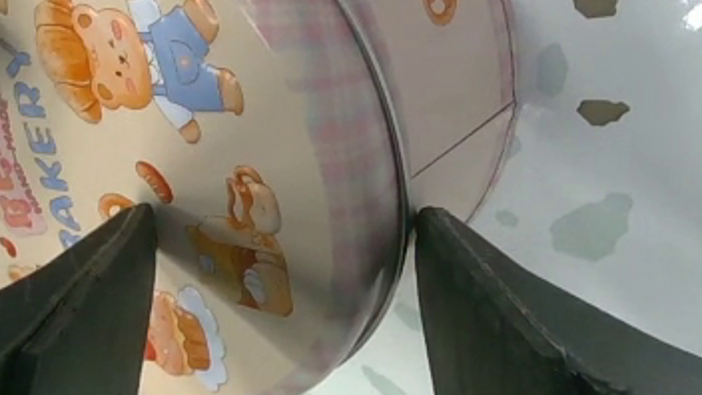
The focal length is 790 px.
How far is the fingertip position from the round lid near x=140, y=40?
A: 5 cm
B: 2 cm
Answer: A
